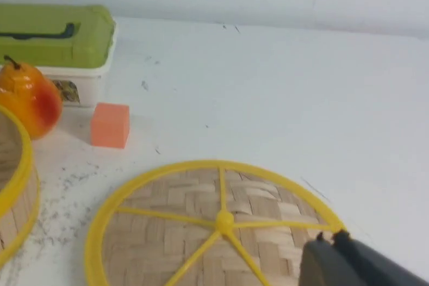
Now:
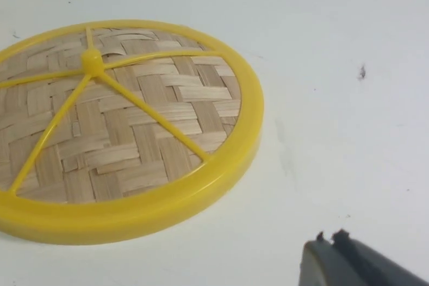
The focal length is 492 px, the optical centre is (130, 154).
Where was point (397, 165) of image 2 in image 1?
out of view
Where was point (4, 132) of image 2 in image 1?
[141, 262]
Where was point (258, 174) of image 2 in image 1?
out of view
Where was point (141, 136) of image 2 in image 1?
out of view
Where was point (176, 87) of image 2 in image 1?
[289, 260]
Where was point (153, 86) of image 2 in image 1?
[270, 255]
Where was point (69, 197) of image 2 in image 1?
out of view
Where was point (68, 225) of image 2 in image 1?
out of view
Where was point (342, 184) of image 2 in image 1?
out of view
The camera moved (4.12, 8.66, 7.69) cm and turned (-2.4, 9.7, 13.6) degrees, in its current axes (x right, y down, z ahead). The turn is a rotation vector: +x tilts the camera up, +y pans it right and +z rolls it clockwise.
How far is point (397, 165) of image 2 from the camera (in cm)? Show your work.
In image 1: out of view, so can't triangulate
Depth by eye ≈ 29.0 cm
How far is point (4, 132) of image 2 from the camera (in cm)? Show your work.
In image 1: (141, 262)
Lens distortion: small
Without the rotation = (141, 262) rotated by (2.4, -9.7, -13.6) degrees = (81, 246)
Disparity in y = 246 - 132 = 114 px
Pixels from centre = 246 - 154 = 92 px
Depth = (focal length × move down - pixels from centre × move ahead) / disparity = (492 × 8.66 - 92 × 7.69) / 114 = (4260.72 - 707.48) / 114 = 3553.24 / 114 = 31.2 cm
